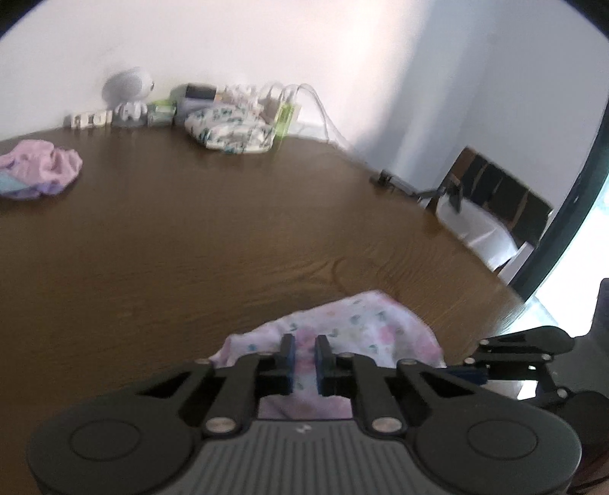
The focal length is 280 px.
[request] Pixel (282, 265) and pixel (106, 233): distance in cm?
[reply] approx 17.8 cm
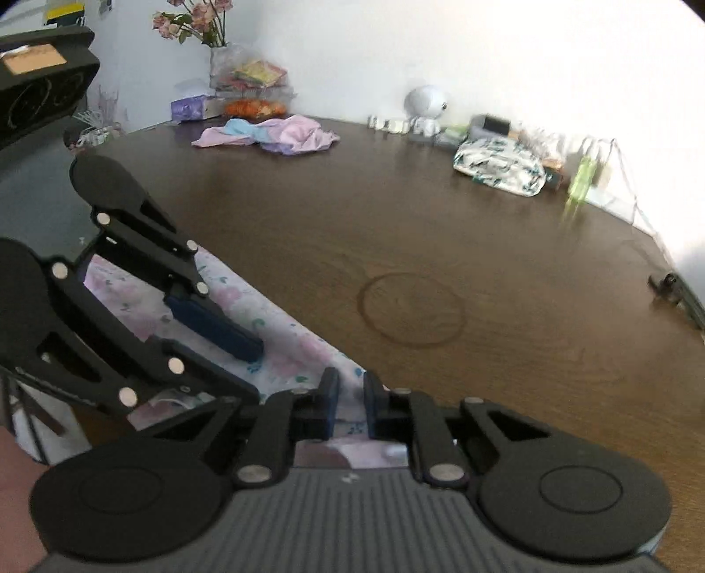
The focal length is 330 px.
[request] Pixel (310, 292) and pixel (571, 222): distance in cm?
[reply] approx 41.6 cm
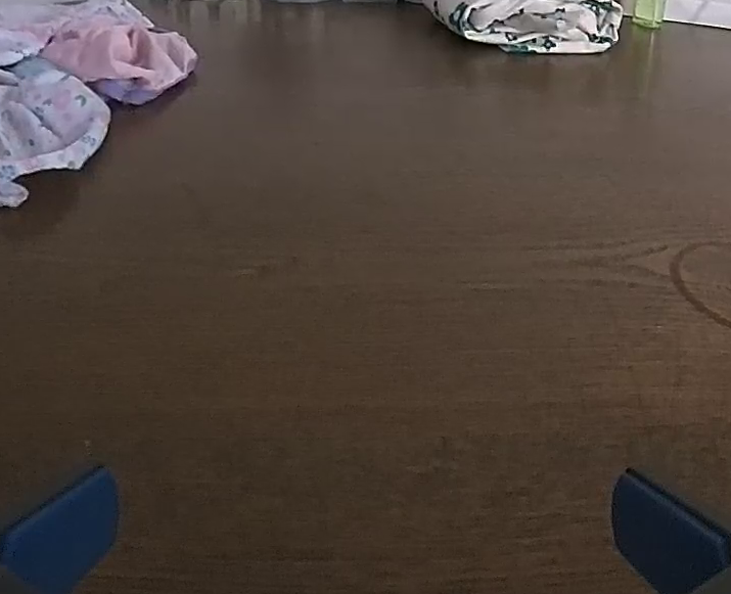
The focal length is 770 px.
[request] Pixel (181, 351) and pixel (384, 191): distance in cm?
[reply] approx 13.4 cm
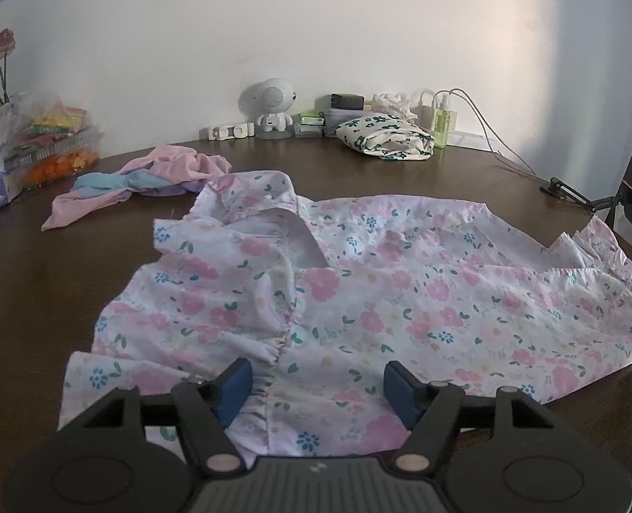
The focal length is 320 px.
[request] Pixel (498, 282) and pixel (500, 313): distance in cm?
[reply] approx 3.6 cm
